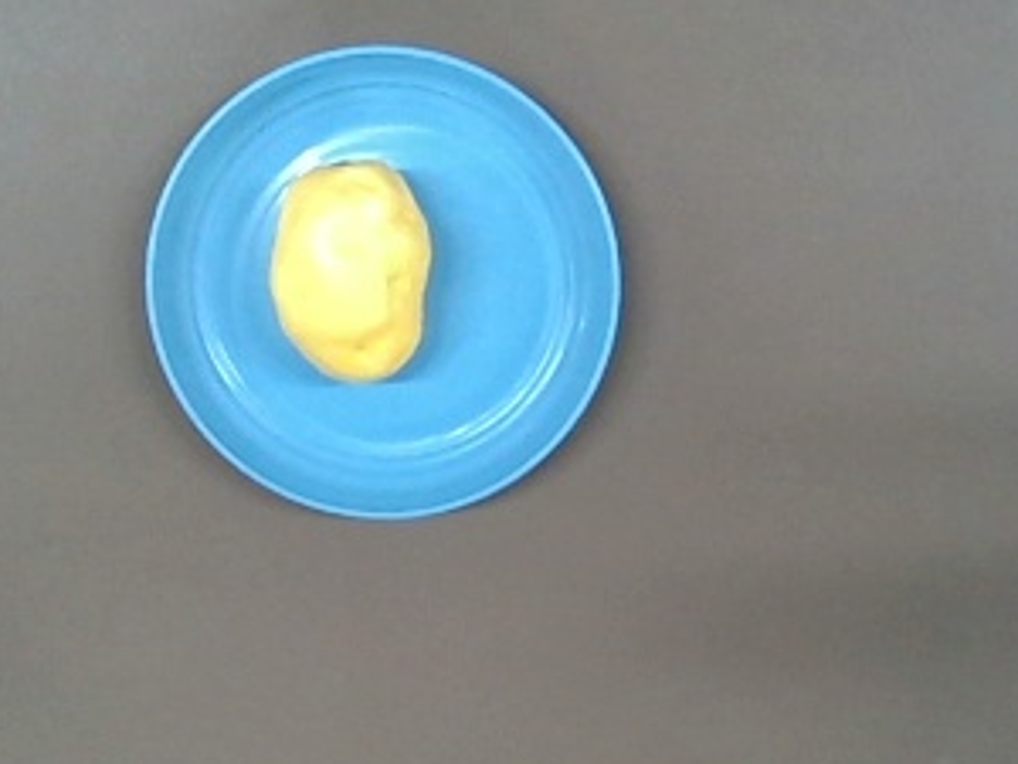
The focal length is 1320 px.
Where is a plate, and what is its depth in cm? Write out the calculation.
Position in the image: (503, 378)
Opposite edges: (147, 283), (619, 283)
Size in the image = 619 − 147 = 472 px
Actual size ≈ 20.1 cm
Distance from the camera = focal length × actual size ÷ size in the image = 1320 × 20.1 ÷ 472 = 56.2 cm
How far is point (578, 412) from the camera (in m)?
0.570
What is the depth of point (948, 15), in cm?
55.7
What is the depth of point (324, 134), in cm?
55.9
